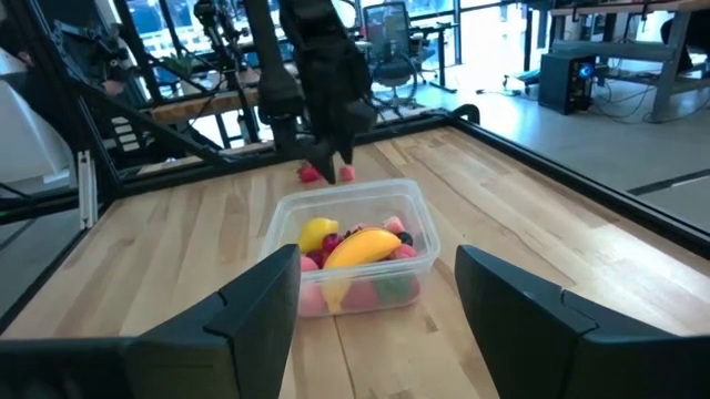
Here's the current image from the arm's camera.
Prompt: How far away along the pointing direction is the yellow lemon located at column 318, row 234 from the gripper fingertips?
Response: 28.2 centimeters

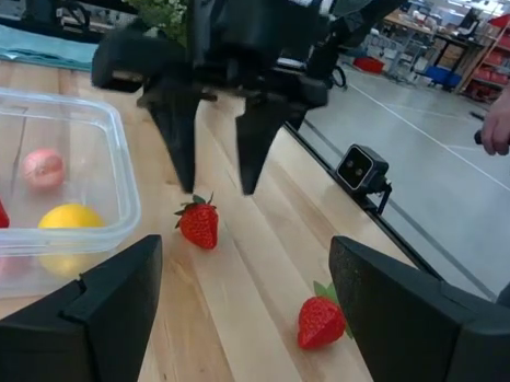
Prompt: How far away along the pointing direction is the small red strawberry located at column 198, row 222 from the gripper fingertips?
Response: 16.5 centimeters

